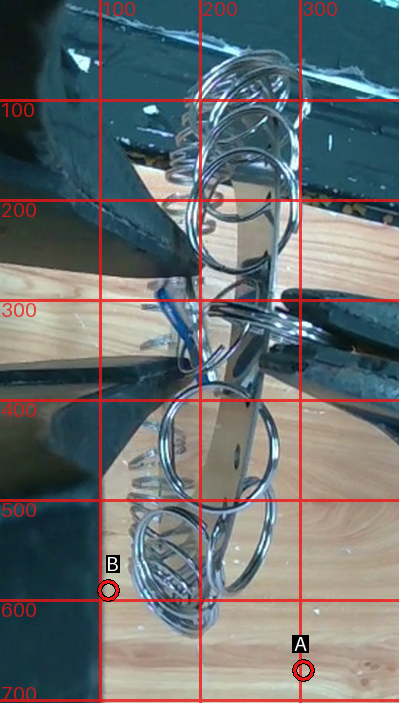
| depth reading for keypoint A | 37.0 cm |
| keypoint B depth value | 34.7 cm |
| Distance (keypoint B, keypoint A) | 12.9 cm |
